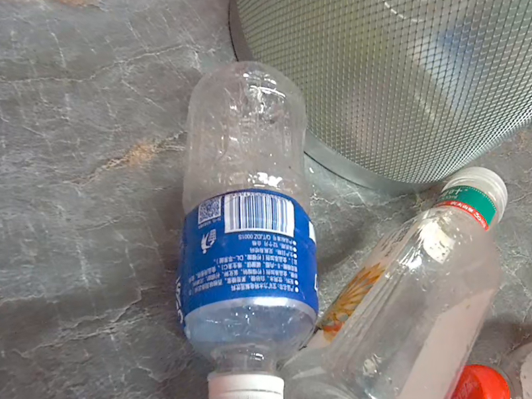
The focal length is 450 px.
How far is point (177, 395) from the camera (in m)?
0.205
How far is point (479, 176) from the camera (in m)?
0.294
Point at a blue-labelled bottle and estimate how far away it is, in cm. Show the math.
Position in the image: (247, 253)
Opposite edges: (180, 253), (315, 248)
Size in pixels = √((315 - 180)² + (253 - 248)²) = 135 px
Physical size ≈ 5.7 cm
Depth = focal length · physical size / size in pixels = 450 · 5.7 / 135 = 19.0 cm
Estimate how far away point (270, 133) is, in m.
0.208
